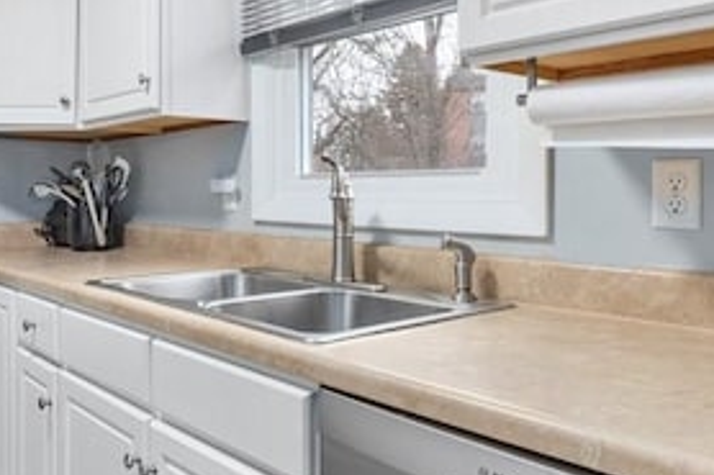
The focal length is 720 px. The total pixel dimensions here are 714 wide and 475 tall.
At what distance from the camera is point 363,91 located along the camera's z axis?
6.58ft

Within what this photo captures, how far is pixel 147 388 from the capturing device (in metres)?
1.40

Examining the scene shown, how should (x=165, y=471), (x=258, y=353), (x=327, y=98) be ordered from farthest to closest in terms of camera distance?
(x=327, y=98)
(x=165, y=471)
(x=258, y=353)

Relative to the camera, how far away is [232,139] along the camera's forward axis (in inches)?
90.3

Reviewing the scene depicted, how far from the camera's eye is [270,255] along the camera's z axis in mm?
2098

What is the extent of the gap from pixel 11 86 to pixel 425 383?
210 cm

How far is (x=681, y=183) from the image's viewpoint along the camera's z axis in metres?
1.31

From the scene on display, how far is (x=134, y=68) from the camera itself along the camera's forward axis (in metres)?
2.10

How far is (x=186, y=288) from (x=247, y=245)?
31cm

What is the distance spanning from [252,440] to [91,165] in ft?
6.86

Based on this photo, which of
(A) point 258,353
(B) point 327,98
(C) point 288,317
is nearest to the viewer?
(A) point 258,353

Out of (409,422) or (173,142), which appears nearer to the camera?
(409,422)

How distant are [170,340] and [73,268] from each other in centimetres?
89

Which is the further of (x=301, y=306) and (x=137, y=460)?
(x=301, y=306)

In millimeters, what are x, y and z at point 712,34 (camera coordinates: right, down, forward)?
(475, -279, 1029)

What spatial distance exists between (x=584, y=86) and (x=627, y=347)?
41cm

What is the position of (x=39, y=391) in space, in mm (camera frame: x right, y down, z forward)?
(-838, 402, 1828)

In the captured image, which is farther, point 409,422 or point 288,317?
point 288,317

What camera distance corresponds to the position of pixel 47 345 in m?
1.79

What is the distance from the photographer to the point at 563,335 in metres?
1.23

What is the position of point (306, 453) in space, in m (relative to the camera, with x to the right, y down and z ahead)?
(-0.08, 0.31, 1.08)

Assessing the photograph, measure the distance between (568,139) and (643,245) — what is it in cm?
25

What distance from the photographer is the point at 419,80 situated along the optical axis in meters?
1.85
